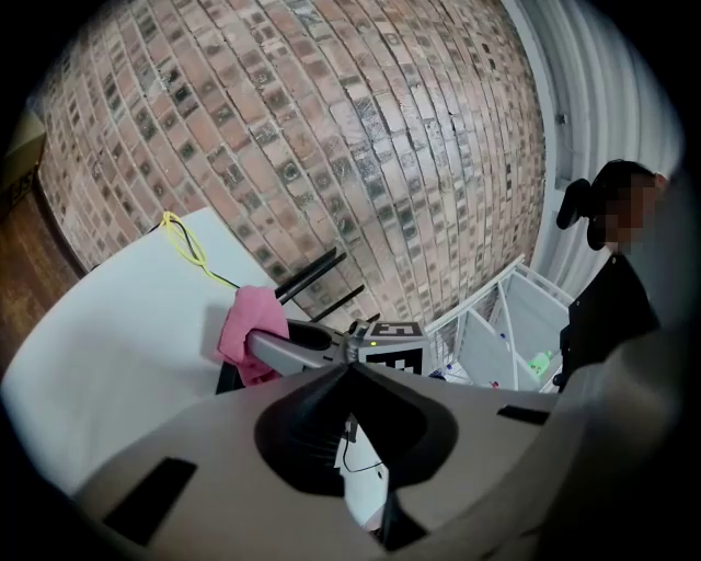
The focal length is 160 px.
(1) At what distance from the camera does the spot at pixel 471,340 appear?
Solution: approx. 94.3 centimeters
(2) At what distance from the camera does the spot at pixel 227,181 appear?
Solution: approx. 31.5 centimeters
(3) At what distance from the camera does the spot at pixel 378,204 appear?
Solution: approx. 45.7 centimeters
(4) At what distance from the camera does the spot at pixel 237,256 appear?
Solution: approx. 36.1 centimeters
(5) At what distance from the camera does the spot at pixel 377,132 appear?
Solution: approx. 34.7 centimeters
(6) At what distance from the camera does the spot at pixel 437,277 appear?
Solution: approx. 70.0 centimeters
